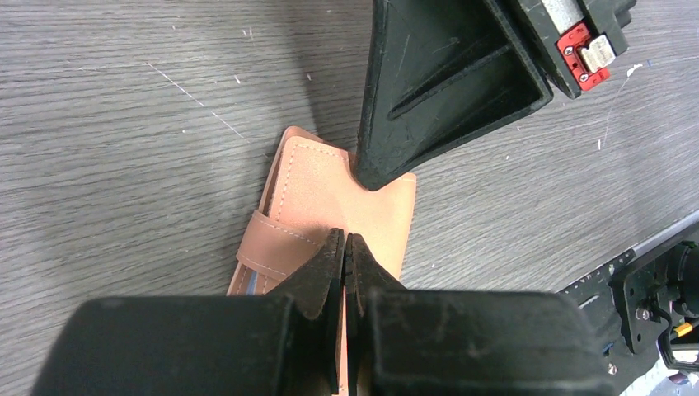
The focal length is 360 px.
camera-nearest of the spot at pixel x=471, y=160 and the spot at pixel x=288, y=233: the spot at pixel x=288, y=233
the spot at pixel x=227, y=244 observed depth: 6.1 in
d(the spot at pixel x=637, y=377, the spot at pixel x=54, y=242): 16.4 in
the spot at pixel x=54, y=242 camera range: 5.1 in
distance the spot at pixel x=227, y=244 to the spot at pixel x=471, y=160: 6.0 in
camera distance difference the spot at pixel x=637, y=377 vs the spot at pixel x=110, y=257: 6.5 in
